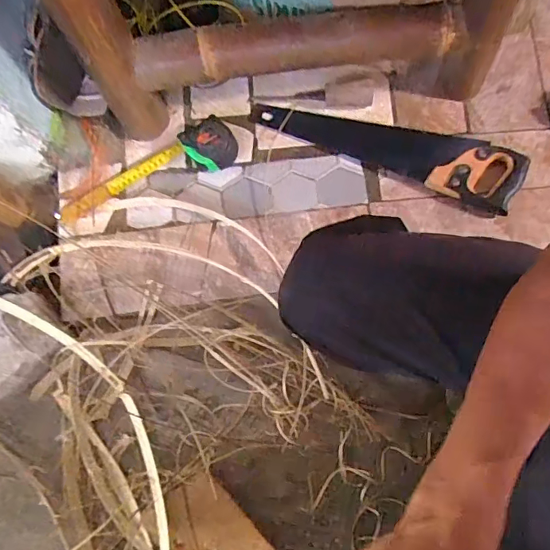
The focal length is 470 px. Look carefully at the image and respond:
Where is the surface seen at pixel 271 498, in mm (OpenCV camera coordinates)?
(-2, 337, 688)

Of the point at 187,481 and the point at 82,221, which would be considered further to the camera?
the point at 82,221

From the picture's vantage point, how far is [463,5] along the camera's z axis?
2.169 feet

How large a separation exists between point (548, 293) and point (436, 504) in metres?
0.170

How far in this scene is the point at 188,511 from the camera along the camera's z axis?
0.648 meters

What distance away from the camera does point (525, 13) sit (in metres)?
0.780

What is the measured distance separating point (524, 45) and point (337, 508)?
2.701 ft

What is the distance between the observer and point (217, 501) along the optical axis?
65.6 cm

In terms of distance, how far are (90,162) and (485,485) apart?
2.507 feet

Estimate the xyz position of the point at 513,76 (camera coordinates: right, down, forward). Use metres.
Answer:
(0.411, -0.333, 0.794)

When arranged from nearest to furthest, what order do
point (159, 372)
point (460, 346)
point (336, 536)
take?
1. point (460, 346)
2. point (336, 536)
3. point (159, 372)

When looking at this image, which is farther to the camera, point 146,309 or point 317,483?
point 146,309

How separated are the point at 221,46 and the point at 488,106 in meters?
0.442

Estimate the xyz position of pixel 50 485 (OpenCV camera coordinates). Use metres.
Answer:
(-0.324, 0.314, 0.718)

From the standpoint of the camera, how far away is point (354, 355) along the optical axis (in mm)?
512

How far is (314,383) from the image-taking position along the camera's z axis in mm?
714

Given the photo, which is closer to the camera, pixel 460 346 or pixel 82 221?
pixel 460 346

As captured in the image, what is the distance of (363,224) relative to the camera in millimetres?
545

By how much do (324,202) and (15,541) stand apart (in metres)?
0.685

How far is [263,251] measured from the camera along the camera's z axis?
2.498 ft

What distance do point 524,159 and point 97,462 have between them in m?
0.804

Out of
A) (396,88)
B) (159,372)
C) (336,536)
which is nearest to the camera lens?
(336,536)

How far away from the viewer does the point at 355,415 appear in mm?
688
